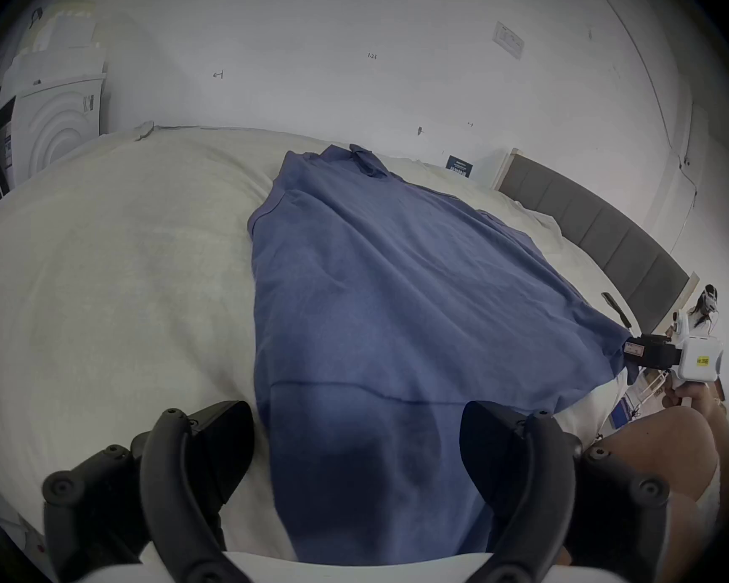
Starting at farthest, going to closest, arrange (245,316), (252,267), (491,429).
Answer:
(252,267)
(245,316)
(491,429)

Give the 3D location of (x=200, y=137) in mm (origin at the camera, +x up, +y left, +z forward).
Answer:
(436, 454, 474)

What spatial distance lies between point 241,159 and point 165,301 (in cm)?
34.7

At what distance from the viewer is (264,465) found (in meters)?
0.084

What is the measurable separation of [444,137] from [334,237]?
4.038ft

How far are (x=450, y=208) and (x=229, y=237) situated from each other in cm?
37.7

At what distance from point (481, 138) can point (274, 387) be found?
4.953 feet

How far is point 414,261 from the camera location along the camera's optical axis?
239 millimetres

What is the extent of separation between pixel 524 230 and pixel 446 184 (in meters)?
0.301

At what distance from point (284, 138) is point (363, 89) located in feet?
1.668

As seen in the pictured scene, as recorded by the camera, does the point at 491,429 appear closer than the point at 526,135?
Yes

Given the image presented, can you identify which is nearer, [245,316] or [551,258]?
[245,316]

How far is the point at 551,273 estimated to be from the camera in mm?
333

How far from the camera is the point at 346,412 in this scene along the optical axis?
0.104 m

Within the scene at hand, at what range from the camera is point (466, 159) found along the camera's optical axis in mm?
1157

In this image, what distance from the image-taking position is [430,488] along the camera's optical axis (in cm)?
9.0

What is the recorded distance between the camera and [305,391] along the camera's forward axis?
10.5cm

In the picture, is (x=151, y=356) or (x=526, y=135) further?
(x=526, y=135)

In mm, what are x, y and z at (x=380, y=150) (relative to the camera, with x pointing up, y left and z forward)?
(685, -81, 1040)

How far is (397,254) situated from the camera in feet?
0.746

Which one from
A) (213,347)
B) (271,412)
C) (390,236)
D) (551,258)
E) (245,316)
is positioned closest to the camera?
(271,412)

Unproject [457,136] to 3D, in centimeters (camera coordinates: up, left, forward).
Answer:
(83.0, -50.5, 106.0)

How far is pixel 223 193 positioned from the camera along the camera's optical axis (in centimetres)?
24.6
